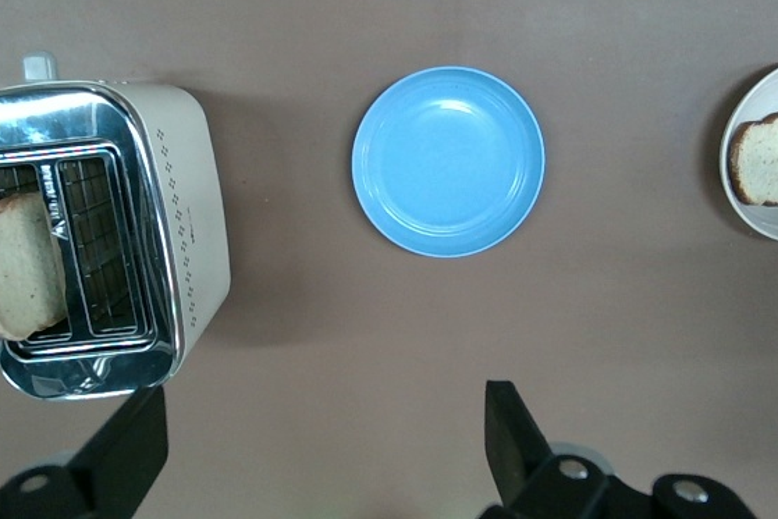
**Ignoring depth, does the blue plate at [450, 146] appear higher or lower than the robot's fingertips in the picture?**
higher

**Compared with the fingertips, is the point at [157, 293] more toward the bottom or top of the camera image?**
top

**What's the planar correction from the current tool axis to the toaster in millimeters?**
left by 170 millimetres, up by 67 millimetres

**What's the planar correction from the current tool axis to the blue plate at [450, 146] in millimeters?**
right by 100 millimetres, up by 73 millimetres

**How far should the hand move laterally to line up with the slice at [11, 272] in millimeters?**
left by 243 millimetres

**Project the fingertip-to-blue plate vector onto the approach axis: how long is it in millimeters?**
408 millimetres

